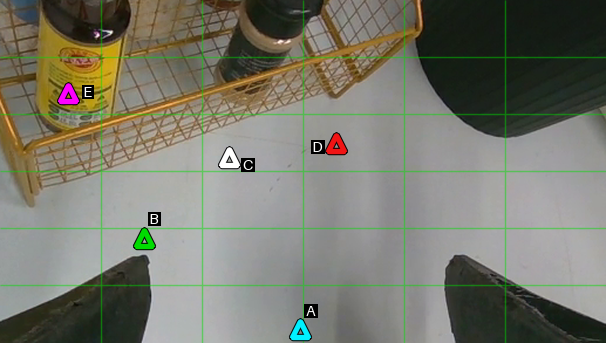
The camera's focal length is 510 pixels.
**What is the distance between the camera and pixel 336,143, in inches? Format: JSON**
{"answer_in": 17}

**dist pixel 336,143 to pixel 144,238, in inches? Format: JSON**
{"answer_in": 7}

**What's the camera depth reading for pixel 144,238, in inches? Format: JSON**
{"answer_in": 13}

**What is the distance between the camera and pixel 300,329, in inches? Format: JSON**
{"answer_in": 15}

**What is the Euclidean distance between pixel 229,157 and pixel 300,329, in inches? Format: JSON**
{"answer_in": 6}

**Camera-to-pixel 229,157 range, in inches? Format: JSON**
{"answer_in": 15}

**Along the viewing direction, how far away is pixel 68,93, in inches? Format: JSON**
{"answer_in": 10}

